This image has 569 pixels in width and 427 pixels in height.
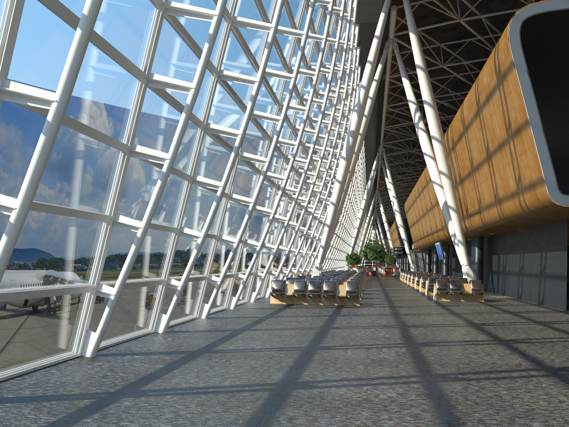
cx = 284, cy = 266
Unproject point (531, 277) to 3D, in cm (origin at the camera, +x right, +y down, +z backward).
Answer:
(997, 44, -1977)

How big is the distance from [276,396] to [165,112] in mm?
5518

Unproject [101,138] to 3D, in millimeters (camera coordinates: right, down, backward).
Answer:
(-2544, -1777, -6806)

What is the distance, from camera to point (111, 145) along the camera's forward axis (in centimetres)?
709

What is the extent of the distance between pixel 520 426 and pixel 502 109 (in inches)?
500

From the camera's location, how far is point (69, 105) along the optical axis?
6.12 metres

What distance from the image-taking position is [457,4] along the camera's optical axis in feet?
91.4

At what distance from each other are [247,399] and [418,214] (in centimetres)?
3898

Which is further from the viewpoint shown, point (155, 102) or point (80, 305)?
point (155, 102)

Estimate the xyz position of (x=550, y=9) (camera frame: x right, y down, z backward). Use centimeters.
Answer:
(702, -677, -1290)

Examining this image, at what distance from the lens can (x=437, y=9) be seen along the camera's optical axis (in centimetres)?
2805

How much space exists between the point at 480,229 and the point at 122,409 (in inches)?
806

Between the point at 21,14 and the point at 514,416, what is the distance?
639cm

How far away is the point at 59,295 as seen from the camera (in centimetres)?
682

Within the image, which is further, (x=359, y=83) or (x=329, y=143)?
(x=359, y=83)

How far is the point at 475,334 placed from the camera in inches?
417

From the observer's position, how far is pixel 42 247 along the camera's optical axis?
20.8ft

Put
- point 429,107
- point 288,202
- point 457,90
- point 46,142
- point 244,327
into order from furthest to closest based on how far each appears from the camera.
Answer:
point 457,90 → point 429,107 → point 288,202 → point 244,327 → point 46,142

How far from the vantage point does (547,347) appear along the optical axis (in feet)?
29.4

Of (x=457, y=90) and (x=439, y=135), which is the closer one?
(x=439, y=135)

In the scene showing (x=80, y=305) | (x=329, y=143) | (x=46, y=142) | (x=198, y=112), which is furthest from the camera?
(x=329, y=143)

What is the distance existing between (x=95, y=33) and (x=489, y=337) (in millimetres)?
8862

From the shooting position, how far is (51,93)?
190 inches
